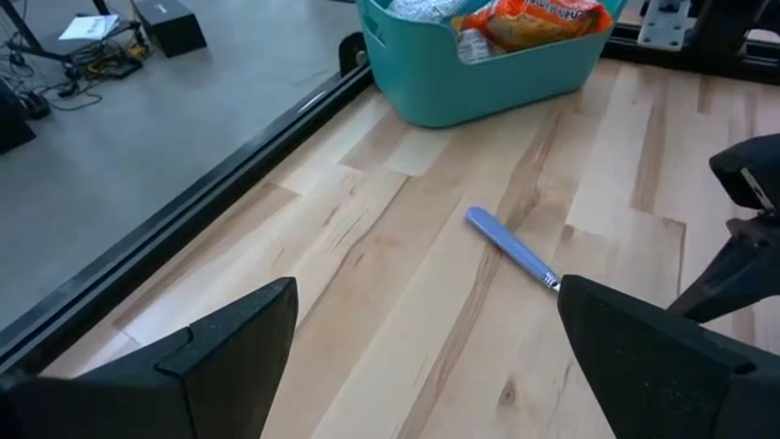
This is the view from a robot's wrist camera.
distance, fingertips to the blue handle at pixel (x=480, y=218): 23 cm
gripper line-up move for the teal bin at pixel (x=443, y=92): Right by 4 cm; up by 4 cm
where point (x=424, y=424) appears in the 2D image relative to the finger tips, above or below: Below
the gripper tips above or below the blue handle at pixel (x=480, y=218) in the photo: Below
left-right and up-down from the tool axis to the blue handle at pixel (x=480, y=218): Right by 6 cm; down by 5 cm
